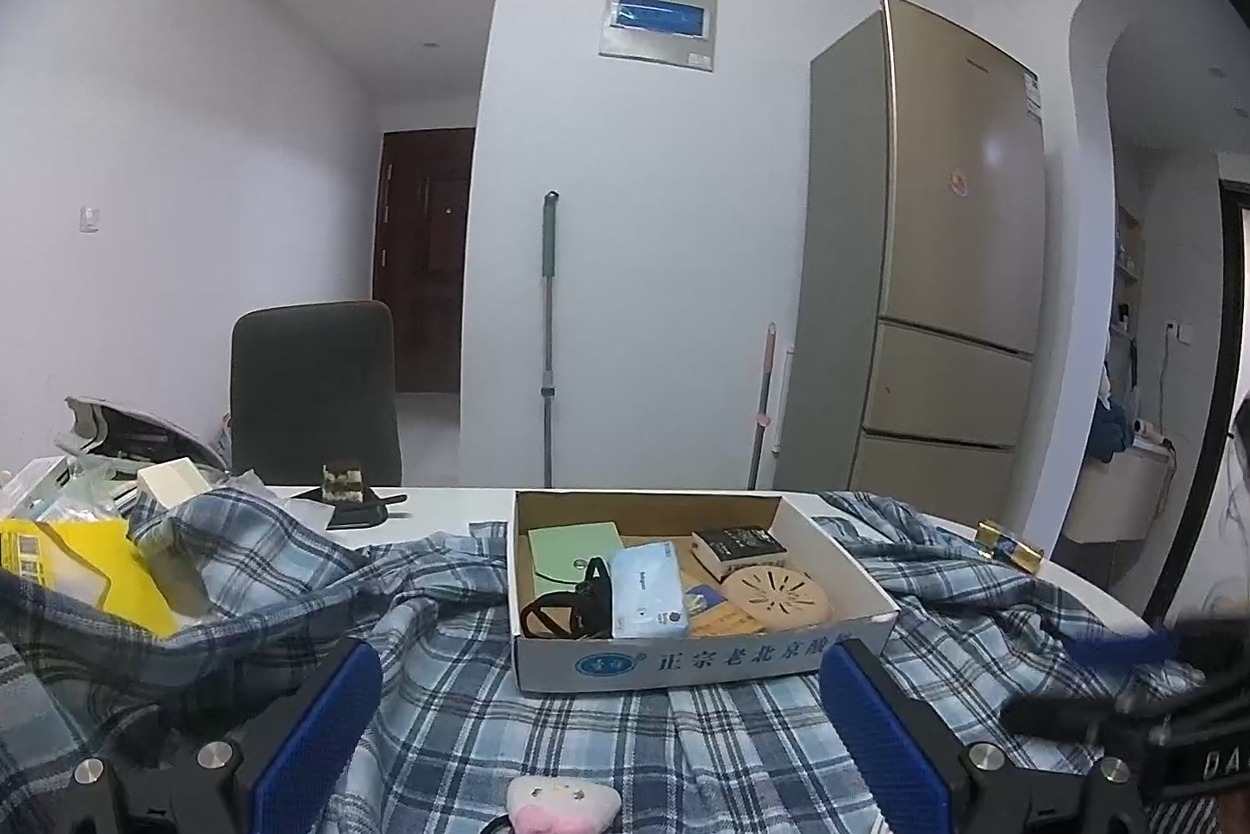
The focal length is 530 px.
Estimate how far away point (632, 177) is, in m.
1.264
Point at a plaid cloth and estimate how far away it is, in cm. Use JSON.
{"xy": [689, 768], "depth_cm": 22.7}
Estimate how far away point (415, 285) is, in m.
3.671
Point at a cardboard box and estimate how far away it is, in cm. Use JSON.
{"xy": [702, 665], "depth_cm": 27.6}
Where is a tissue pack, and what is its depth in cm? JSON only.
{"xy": [644, 592], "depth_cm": 29.7}
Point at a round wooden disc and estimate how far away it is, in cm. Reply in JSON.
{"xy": [777, 595], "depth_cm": 35.5}
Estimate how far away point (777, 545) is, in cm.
40.8
